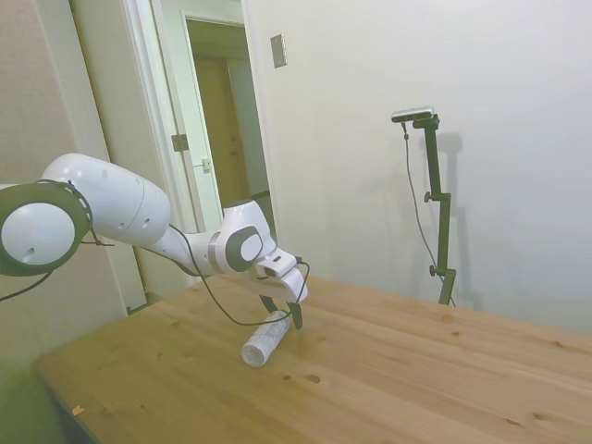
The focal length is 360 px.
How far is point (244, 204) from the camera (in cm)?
79.5
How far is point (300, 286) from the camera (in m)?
0.826
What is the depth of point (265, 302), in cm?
94.4
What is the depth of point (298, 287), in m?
0.822
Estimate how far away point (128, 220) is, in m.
0.541
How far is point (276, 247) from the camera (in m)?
0.857
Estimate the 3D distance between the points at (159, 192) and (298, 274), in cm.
36.9
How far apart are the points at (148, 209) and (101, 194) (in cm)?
7.2
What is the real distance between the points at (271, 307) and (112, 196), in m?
0.540
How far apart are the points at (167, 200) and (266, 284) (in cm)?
36.6
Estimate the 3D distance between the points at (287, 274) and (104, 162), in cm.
43.9
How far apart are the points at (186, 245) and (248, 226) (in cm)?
13.8
